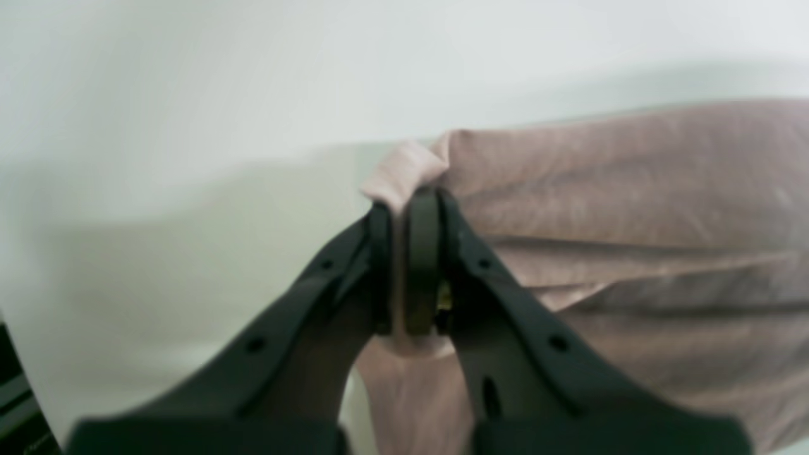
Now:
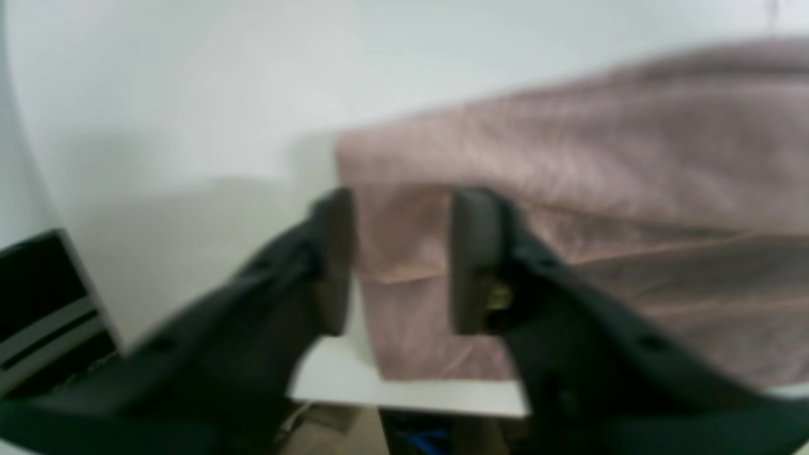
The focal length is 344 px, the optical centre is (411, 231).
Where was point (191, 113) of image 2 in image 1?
[175, 239]
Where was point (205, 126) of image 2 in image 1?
[189, 252]
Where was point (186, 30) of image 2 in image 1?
[180, 165]
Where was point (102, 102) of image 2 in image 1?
[74, 220]
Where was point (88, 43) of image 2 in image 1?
[66, 165]
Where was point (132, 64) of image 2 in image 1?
[114, 189]
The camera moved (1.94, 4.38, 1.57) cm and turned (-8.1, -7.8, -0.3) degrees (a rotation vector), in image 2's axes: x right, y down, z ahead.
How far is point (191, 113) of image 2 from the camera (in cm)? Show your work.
Same point in image 1: (175, 239)
Lens distortion: small
Corrected for the turn = (175, 239) rotated by (8.1, 7.8, 0.3) degrees = (237, 190)
Parallax in y = 190 − 113 = 77 px
Pixels from centre = 190 − 231 = -41 px
Depth = (focal length × move down − pixels from centre × move ahead) ÷ parallax = (344 × 4.38 − (-41) × 1.57) ÷ 77 = (1506.72 − (-64.37)) ÷ 77 = 1571.09 ÷ 77 = 20.4 cm
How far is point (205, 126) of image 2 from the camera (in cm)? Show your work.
Same point in image 1: (189, 252)
Lens distortion: small
Corrected for the turn = (189, 252) rotated by (8.1, 7.8, 0.3) degrees = (250, 202)
Parallax in y = 202 − 126 = 76 px
Pixels from centre = 202 − 231 = -29 px
Depth = (focal length × move down − pixels from centre × move ahead) ÷ parallax = (344 × 4.38 − (-29) × 1.57) ÷ 76 = (1506.72 − (-45.53)) ÷ 76 = 1552.25 ÷ 76 = 20.4 cm
